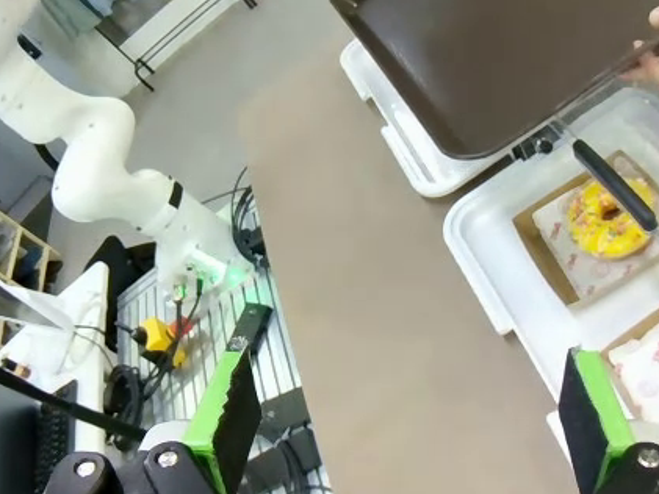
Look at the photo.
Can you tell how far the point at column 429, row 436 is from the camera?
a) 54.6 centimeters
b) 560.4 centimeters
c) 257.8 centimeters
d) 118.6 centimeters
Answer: a
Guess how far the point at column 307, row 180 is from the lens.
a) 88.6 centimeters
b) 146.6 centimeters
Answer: a
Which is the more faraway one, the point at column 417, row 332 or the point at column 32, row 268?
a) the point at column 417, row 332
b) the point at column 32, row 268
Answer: b
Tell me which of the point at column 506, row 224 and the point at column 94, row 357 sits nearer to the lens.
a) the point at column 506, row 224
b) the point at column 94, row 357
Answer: a
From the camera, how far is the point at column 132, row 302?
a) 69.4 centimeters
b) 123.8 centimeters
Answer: b
